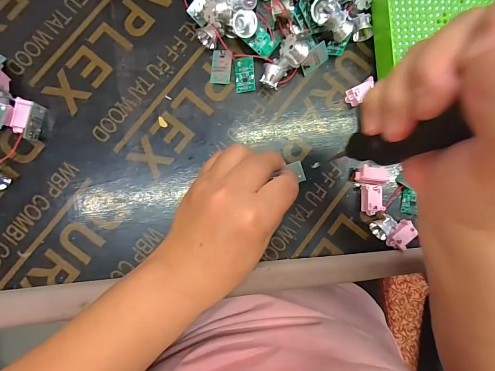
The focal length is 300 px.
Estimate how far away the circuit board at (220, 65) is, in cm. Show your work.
Endpoints: (223, 50), (219, 84)
Real size ~ 3.4 cm
Apparent size = sqrt((223 - 219)**2 + (84 - 50)**2) = 34 px
Depth = focal length * real size / apparent size = 300 * 3.4 / 34 = 30.0 cm
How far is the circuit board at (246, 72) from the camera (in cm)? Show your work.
Endpoints: (243, 57), (246, 92)
Real size ~ 3.5 cm
Apparent size = sqrt((246 - 243)**2 + (92 - 57)**2) = 35 px
Depth = focal length * real size / apparent size = 300 * 3.5 / 35 = 30.0 cm
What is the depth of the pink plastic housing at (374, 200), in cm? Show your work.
Endpoints: (370, 184), (370, 216)
Real size ~ 3.2 cm
Apparent size = 216 - 184 = 32 px
Depth = focal length * real size / apparent size = 300 * 3.2 / 32 = 30.0 cm
